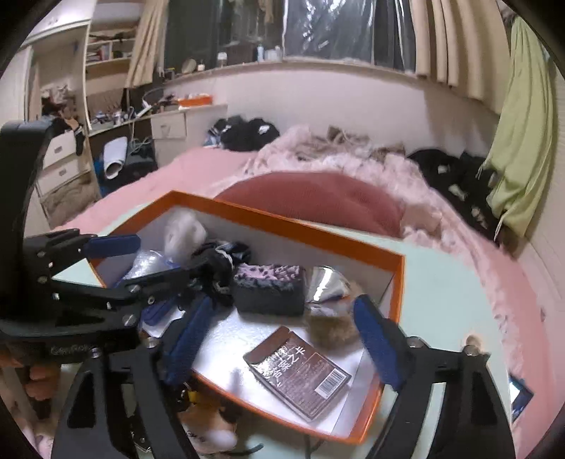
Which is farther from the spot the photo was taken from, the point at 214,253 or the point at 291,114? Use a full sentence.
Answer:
Of the point at 214,253 and the point at 291,114, the one farther from the camera is the point at 291,114.
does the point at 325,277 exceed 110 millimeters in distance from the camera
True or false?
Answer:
True
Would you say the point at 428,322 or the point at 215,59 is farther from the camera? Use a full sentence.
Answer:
Between the point at 428,322 and the point at 215,59, the one lying at greater depth is the point at 215,59.
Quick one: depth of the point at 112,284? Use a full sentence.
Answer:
Looking through the camera, the point at 112,284 is about 170 millimeters away.
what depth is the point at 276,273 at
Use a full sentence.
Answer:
In camera coordinates, the point at 276,273 has a depth of 167 millimeters.
